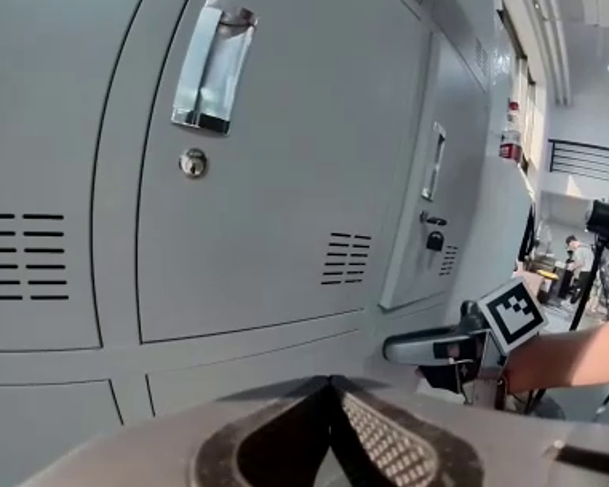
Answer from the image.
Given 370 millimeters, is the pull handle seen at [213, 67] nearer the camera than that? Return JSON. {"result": true}
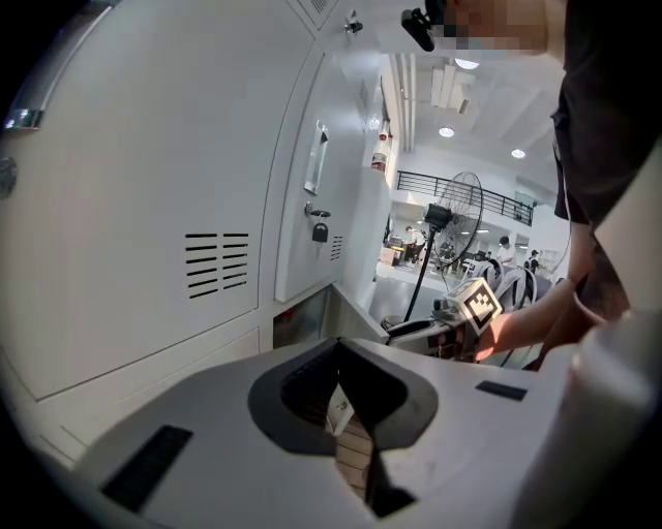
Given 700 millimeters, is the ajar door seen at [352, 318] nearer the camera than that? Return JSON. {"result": true}
